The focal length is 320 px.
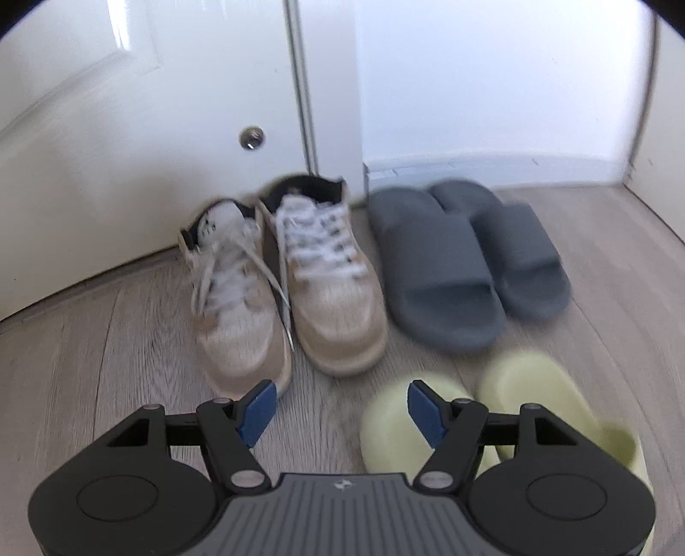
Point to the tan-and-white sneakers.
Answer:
(283, 278)

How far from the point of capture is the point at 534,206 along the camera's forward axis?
0.435 m

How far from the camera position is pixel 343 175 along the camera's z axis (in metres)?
0.389

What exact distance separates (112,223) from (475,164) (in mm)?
524

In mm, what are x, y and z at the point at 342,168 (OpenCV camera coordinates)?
(-1, -176, 381)

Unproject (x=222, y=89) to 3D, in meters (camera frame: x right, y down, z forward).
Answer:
(-0.129, -0.233, 0.266)

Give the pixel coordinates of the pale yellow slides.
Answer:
[505,406]

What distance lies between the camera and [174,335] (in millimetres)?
320

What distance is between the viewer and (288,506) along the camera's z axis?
0.157ft

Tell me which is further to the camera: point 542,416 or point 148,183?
point 148,183

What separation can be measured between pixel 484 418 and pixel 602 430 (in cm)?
26.2

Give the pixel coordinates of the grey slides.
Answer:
[467,261]

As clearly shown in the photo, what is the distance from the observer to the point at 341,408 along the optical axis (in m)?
0.262

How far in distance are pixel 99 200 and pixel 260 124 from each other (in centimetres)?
23.0

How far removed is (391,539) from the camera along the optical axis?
0.040 metres

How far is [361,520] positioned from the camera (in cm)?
4.4

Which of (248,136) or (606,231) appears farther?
(606,231)

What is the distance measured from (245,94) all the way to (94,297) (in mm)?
355

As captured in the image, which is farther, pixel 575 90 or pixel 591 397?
pixel 575 90

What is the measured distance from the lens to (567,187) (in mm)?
475
